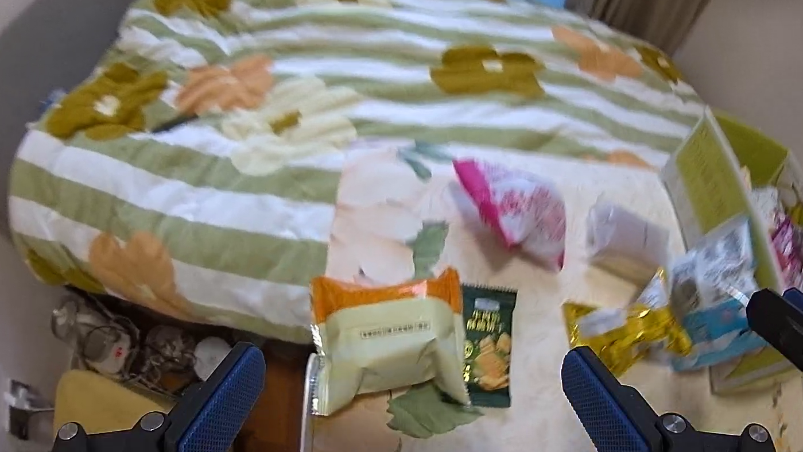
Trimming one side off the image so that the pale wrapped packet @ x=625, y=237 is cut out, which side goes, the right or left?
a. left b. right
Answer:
b
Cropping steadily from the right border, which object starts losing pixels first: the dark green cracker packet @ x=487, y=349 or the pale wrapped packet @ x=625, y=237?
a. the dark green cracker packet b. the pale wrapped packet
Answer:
b
